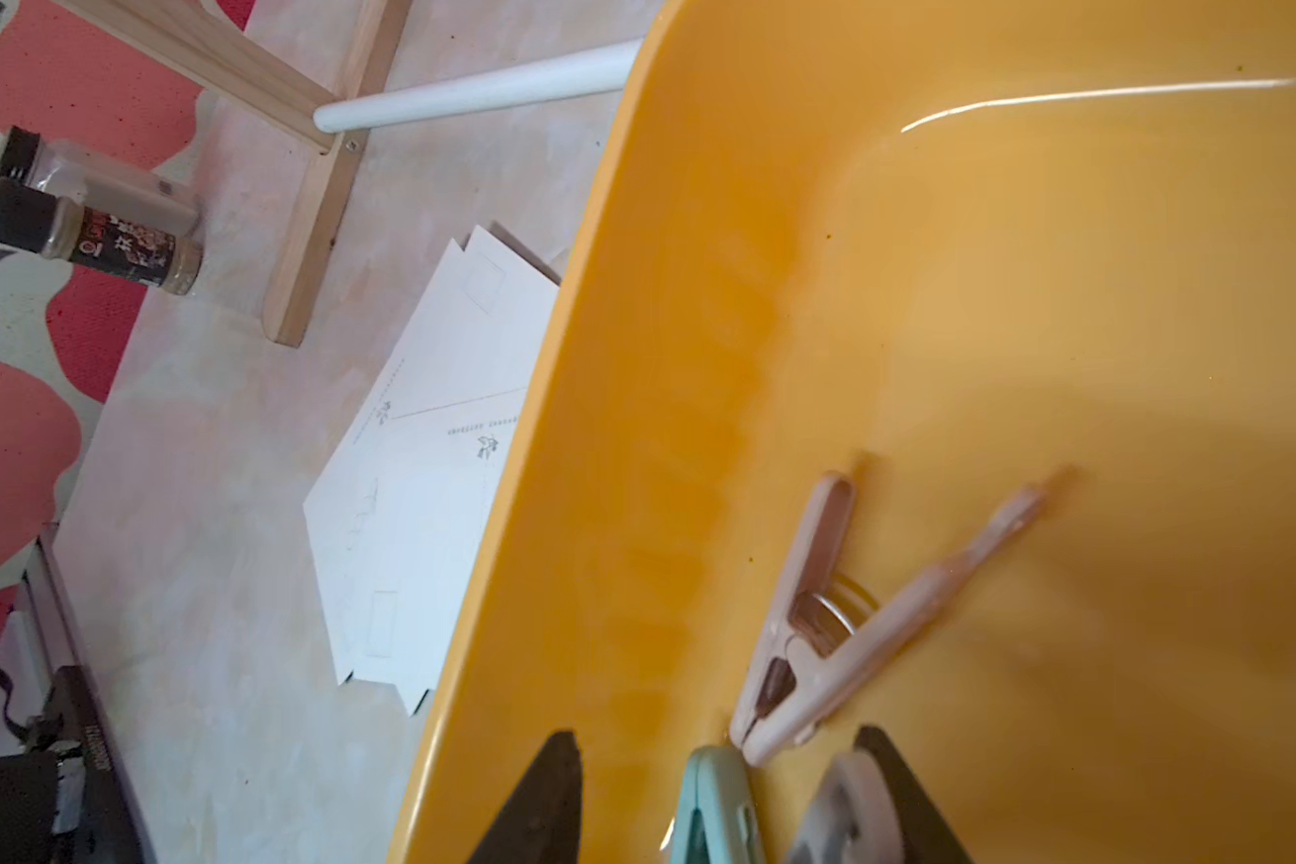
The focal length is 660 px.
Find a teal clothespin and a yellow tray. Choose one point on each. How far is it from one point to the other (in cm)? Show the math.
Teal clothespin: at (718, 863), depth ≈ 13.4 cm
Yellow tray: at (1128, 145), depth ≈ 13.1 cm
Difference across the image ≈ 15.7 cm
Depth difference = 13.4 − 13.1 = 0.3 cm
Total distance = √(difference across the image² + depth difference²) = √(15.7² + 0.3²) = 15.7 cm
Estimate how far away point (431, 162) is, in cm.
31.5
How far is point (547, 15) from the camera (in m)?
0.285
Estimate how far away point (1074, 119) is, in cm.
13.8
